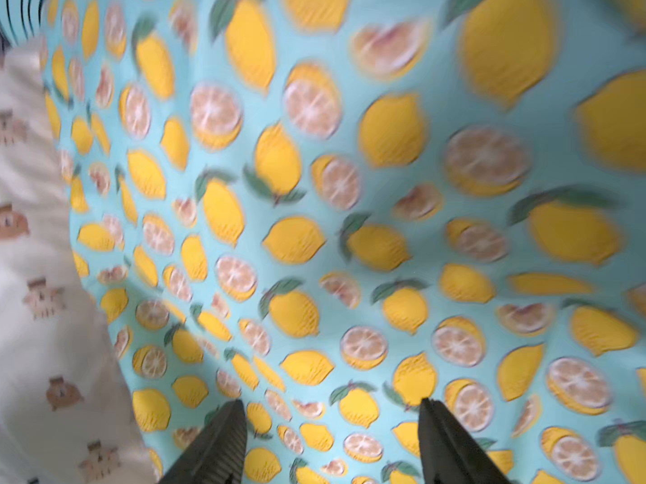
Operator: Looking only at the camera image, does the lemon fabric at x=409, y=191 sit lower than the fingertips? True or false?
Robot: false
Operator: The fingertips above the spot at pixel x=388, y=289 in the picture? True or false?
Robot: false
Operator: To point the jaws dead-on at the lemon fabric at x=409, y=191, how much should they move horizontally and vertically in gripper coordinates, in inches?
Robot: right 1.3, up 2.2
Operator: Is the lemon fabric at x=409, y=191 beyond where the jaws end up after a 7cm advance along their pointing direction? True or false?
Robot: false
